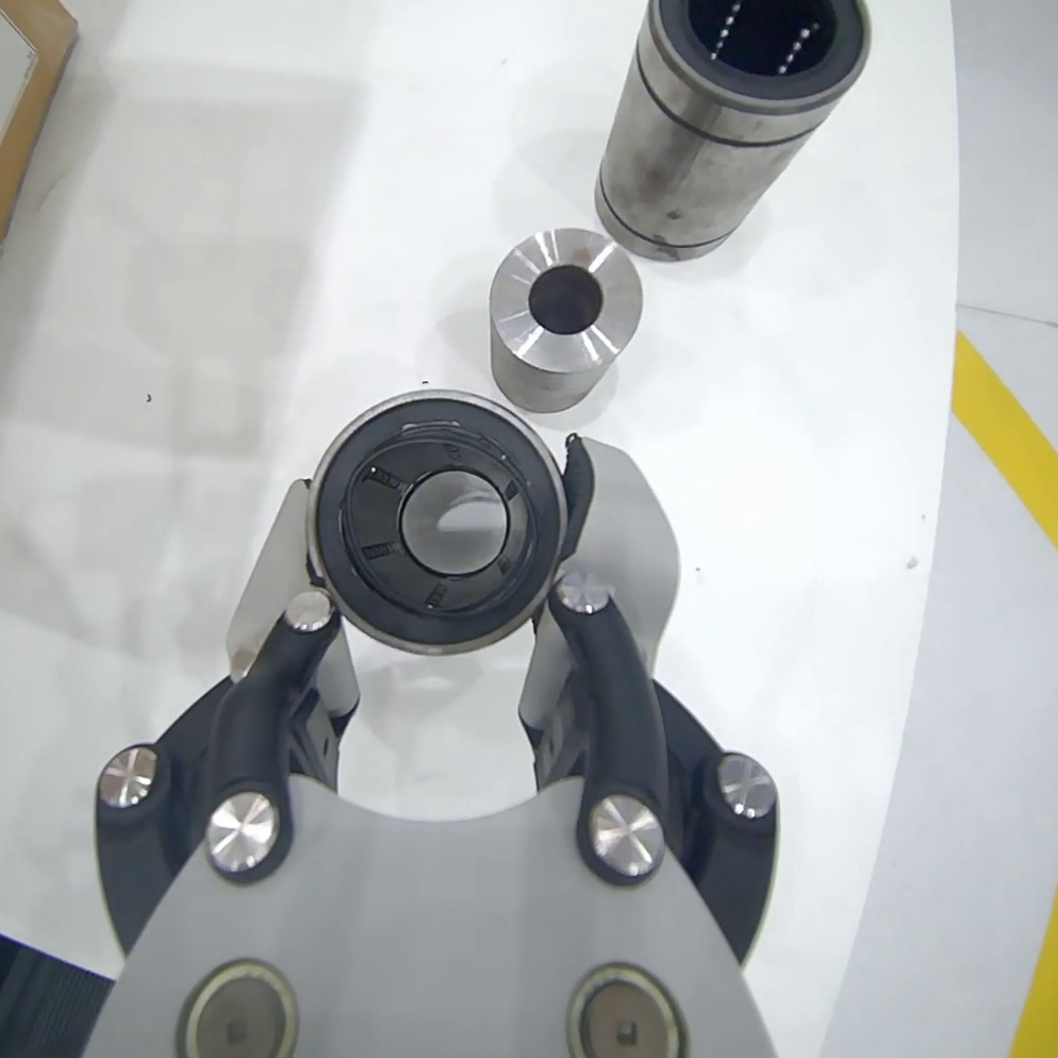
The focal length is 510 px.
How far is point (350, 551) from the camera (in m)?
0.101
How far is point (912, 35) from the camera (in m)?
0.166
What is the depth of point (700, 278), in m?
0.170
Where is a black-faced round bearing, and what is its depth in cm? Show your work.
Location: (389, 581)
Opposite edges: (436, 391), (436, 654)
Size in the image = 654 - 391 = 263 px
Actual size ~ 5.1 cm
Depth = focal length * actual size / size in the image = 510 * 5.1 / 263 = 9.9 cm
